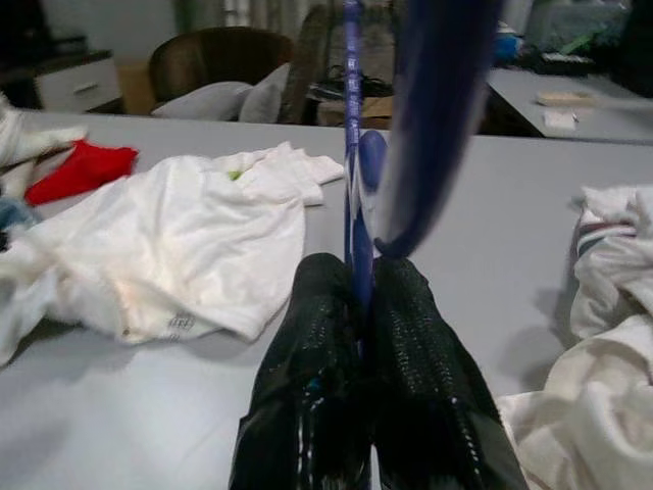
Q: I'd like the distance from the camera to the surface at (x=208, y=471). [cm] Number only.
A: 19.8
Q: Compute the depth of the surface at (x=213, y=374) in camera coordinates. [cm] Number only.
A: 24.9
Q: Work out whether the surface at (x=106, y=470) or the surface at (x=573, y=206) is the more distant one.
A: surface at (x=573, y=206)
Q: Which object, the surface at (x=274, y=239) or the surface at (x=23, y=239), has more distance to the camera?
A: surface at (x=274, y=239)
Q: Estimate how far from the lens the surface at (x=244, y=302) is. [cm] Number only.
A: 29.2
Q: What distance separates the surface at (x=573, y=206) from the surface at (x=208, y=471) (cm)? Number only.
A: 43.7
